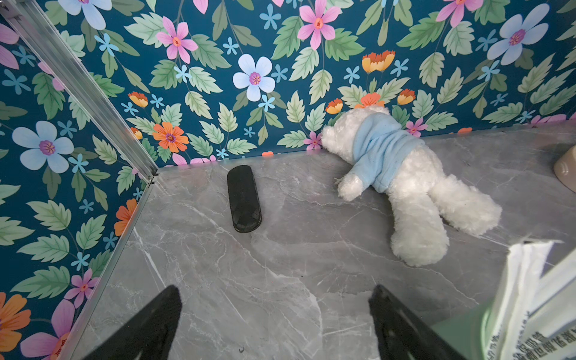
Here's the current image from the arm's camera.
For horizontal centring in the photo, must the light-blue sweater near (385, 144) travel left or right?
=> Left.
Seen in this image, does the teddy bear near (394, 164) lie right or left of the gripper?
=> Right.
